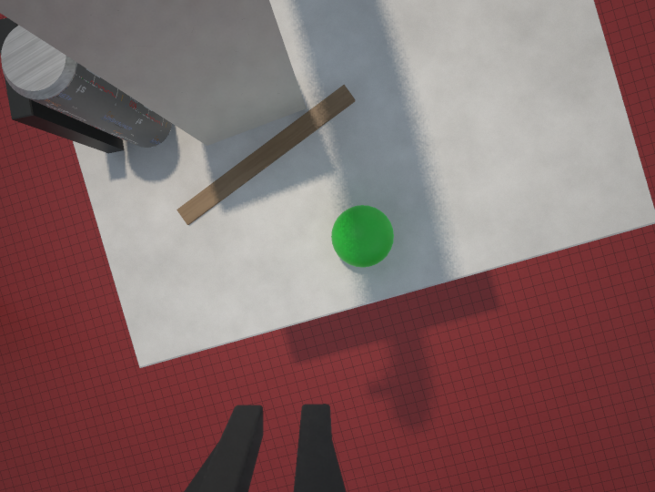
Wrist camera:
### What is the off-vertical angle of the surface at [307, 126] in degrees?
90

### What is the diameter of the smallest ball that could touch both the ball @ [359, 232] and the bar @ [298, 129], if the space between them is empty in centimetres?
8.7

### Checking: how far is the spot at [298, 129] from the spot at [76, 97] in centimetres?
18.0

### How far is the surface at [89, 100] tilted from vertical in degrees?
0

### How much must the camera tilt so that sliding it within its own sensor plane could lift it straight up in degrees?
86

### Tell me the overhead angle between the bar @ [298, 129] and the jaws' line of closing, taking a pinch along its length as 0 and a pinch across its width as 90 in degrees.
35

